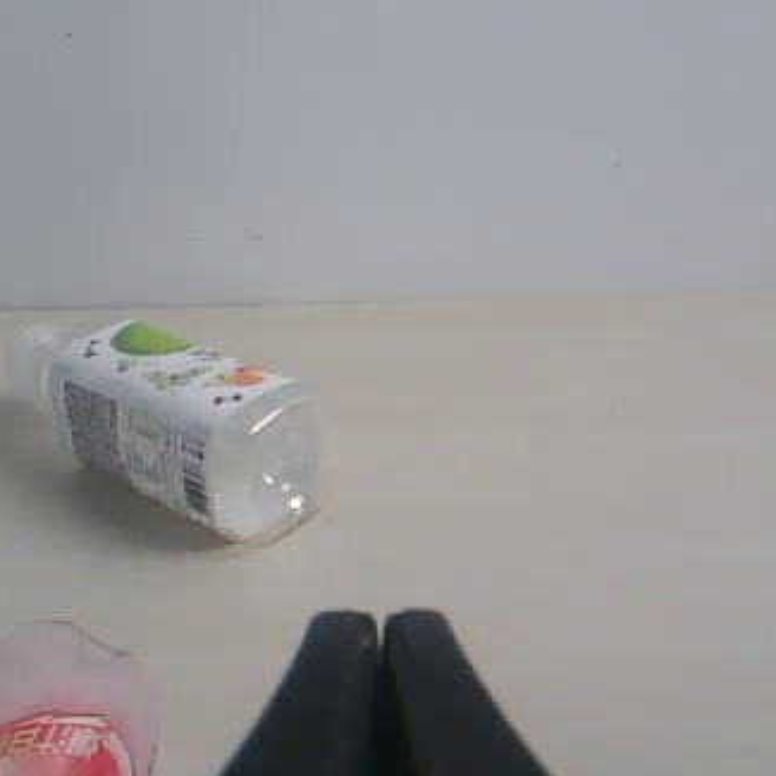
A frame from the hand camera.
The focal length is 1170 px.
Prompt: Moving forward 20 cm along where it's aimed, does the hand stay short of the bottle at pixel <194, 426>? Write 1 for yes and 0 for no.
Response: 1

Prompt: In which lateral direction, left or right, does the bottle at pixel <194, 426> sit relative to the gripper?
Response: left

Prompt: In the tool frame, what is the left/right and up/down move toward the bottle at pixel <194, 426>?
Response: left by 6.6 cm, down by 11.0 cm

